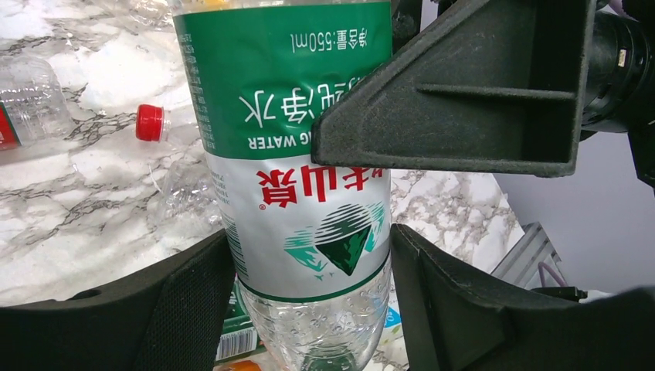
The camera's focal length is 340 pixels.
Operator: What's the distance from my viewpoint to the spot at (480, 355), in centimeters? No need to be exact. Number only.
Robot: 6
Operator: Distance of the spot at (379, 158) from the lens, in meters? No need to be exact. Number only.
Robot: 0.09
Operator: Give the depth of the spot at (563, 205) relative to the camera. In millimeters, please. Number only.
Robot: 635
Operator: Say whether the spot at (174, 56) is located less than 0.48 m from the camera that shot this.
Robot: yes
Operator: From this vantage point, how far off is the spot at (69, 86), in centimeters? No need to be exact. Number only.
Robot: 30
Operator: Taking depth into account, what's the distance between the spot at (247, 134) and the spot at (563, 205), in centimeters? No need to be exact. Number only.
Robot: 72
